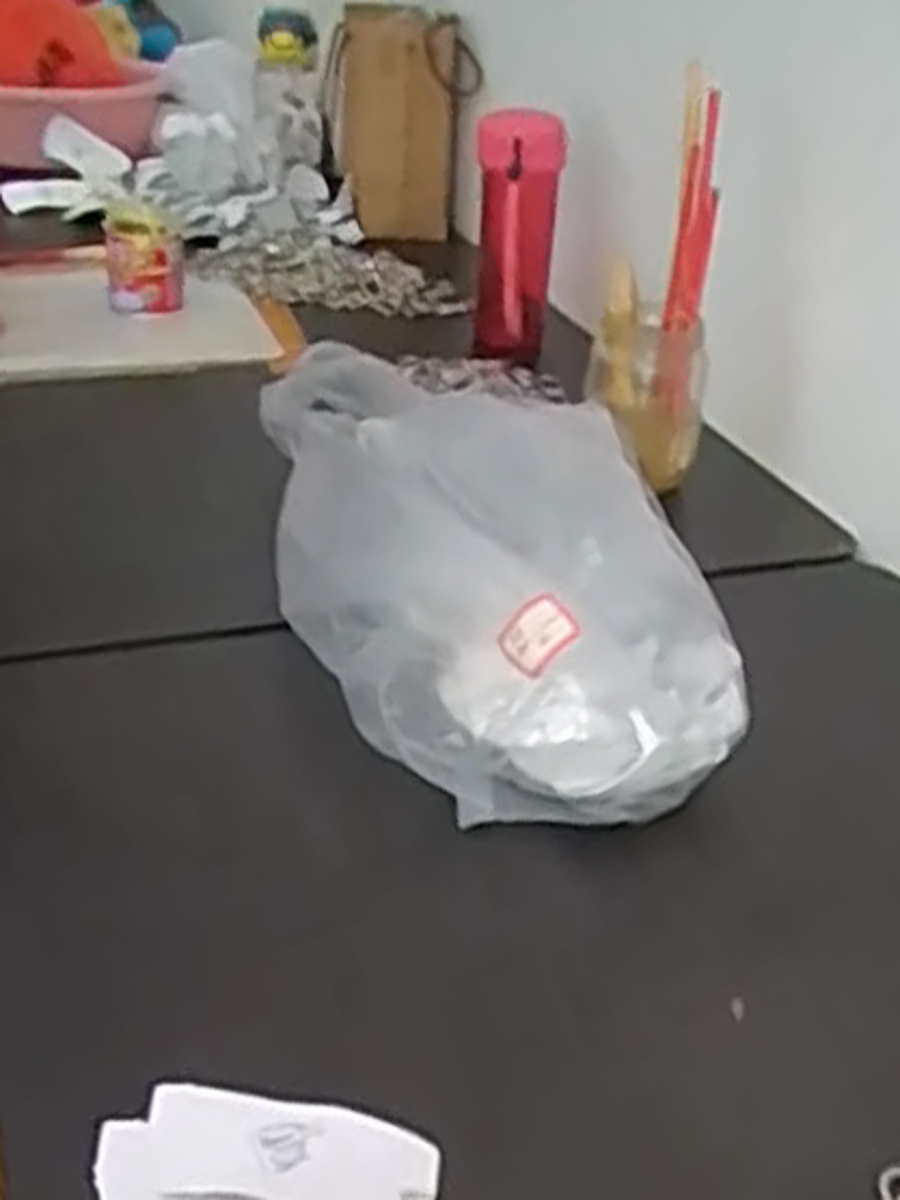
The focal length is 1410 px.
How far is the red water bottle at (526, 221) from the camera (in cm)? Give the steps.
Edge pixels: (523, 107), (522, 365)
Actual size ~ 21.4 cm
Size in the image = sqrt((523 - 522)**2 + (365 - 107)**2) = 258 px
Depth = focal length * actual size / size in the image = 1410 * 21.4 / 258 = 117.0 cm
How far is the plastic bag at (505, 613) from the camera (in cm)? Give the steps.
Edge pixels: (343, 343), (628, 824)
Actual size ~ 28.3 cm
Size in the image = sqrt((628 - 343)**2 + (824 - 343)**2) = 559 px
Depth = focal length * actual size / size in the image = 1410 * 28.3 / 559 = 71.4 cm
